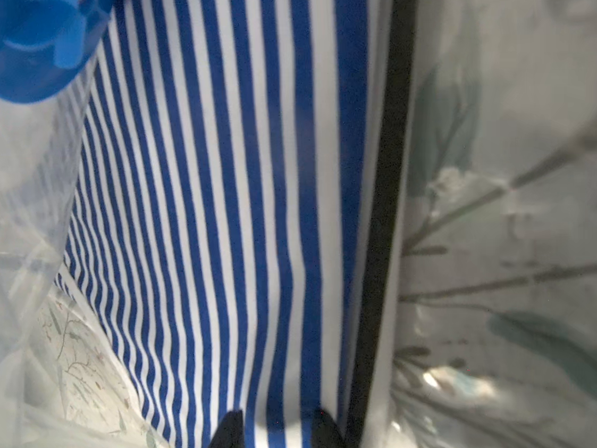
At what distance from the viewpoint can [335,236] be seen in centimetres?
8.5

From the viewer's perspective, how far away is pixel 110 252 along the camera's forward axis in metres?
0.16

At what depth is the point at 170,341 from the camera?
0.15m

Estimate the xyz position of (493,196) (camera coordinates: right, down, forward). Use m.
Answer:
(0.034, -0.005, 0.065)

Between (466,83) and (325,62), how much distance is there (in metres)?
0.03

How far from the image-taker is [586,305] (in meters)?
0.06

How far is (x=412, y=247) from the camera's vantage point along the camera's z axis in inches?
3.02

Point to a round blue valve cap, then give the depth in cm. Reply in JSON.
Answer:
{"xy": [28, 4], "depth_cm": 7.1}

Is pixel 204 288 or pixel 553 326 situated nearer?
pixel 553 326

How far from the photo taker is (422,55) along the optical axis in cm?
6.5

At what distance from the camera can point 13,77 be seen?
76 mm

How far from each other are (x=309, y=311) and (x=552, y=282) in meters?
0.05

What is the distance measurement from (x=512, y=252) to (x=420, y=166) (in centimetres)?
2.2

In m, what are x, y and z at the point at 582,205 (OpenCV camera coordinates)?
(0.044, -0.003, 0.058)

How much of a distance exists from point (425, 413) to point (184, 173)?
0.294 ft

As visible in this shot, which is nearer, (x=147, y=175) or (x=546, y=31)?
(x=546, y=31)

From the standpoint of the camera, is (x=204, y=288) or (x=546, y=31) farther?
(x=204, y=288)

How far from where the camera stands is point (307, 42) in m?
0.07
